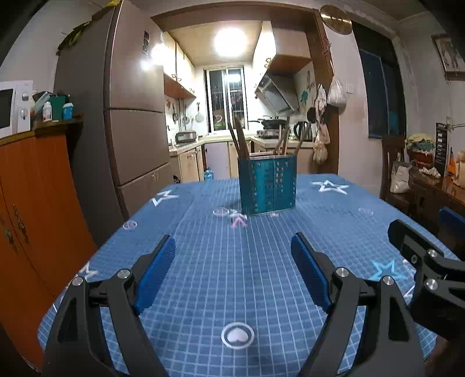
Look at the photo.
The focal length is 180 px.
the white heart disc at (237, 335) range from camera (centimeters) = 15
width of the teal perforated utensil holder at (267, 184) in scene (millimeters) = 142
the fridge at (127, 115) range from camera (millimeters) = 683
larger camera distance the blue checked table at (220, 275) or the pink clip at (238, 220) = pink clip
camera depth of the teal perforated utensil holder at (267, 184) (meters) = 0.41
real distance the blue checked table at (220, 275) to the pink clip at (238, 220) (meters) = 0.18
